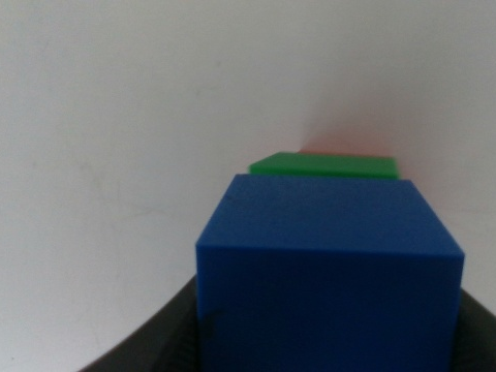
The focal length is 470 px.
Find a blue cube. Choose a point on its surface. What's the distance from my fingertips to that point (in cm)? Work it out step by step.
Where the fingertips would meet: pixel (315, 314), depth ~ 11.9 cm
Blue cube: pixel (331, 254), depth ~ 9.4 cm
Ahead = object depth - fingertip depth = 9.4 - 11.9 = -2.5 cm
Right of the fingertips ~ 0.2 cm
Down from the fingertips ~ -1.9 cm
Distance = sqrt(ahead**2 + right**2 + down**2) = sqrt((-2.5)**2 + 0.2**2 + (-1.9)**2) = 3.1 cm
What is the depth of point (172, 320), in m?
0.093
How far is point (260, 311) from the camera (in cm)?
9.6
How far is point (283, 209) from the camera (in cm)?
11.9
